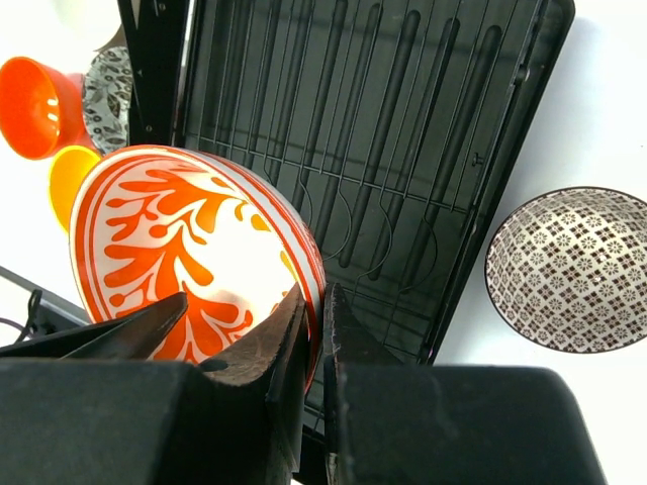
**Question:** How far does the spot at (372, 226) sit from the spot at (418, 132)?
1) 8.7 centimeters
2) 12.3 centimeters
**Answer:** 1

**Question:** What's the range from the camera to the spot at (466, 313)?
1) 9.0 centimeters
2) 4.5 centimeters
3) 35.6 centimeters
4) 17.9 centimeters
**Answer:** 3

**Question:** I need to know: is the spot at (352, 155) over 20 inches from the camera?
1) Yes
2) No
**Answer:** 2

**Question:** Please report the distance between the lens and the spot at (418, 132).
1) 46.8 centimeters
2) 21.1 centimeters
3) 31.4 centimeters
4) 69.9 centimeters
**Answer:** 3

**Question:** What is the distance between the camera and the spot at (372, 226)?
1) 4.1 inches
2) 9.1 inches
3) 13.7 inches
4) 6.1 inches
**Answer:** 3

